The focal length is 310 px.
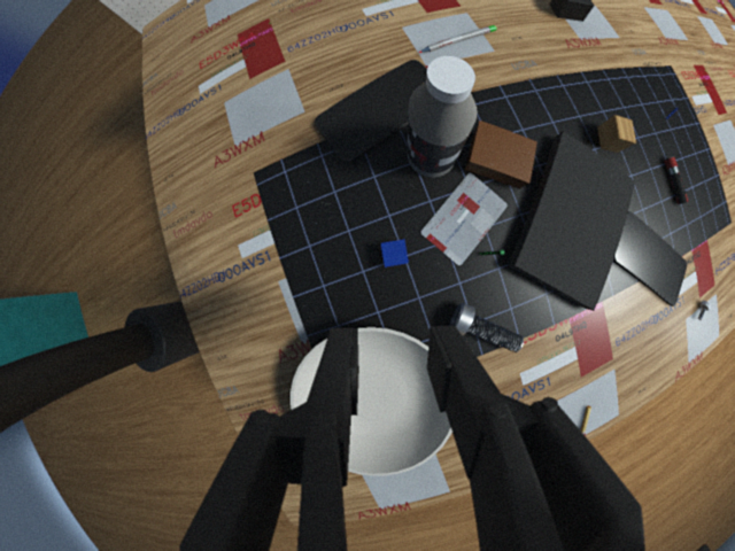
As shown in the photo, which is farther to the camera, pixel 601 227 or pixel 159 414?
pixel 159 414

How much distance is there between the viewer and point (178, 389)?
1.30 metres

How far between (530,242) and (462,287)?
0.09 meters

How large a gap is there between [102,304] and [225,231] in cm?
169.6

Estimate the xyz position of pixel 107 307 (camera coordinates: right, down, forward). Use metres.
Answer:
(-1.469, 0.178, 1.342)

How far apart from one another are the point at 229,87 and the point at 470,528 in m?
1.87

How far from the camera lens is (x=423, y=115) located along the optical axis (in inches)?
7.82

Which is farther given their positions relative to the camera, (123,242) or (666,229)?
(123,242)

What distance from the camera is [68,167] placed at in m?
1.38

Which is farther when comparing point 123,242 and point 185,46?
point 123,242

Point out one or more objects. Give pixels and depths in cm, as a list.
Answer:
- block (394,253): 30.0 cm
- bottle (440,116): 19.1 cm
- bowl (386,403): 32.5 cm
- phone (371,111): 31.2 cm
- bolt (485,328): 29.2 cm
- card (464,219): 31.3 cm

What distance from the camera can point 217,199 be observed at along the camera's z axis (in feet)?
1.13

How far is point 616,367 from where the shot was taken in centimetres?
29.7

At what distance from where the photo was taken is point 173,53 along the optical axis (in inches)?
13.72

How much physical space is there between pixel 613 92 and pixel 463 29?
0.22 m

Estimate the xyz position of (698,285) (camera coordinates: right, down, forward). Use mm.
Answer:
(484, 14, 274)

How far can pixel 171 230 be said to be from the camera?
0.35 metres

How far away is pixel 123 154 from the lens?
1301 millimetres
